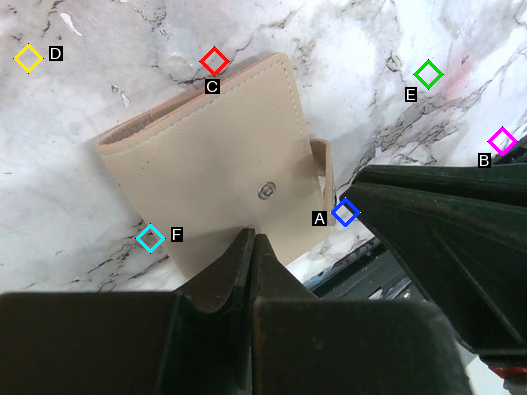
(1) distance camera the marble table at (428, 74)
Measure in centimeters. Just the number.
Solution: 19.0
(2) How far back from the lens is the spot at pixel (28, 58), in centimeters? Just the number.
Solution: 9.1
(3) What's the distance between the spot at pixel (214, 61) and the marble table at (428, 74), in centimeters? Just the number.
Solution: 13.8
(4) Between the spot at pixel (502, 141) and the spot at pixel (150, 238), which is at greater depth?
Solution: spot at pixel (502, 141)
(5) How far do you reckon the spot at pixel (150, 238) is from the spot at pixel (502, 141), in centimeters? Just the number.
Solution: 31.3
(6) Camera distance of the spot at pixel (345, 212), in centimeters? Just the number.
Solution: 20.8
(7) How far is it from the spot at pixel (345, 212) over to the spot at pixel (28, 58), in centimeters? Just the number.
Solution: 17.4
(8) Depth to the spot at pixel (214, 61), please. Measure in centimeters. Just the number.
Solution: 12.0
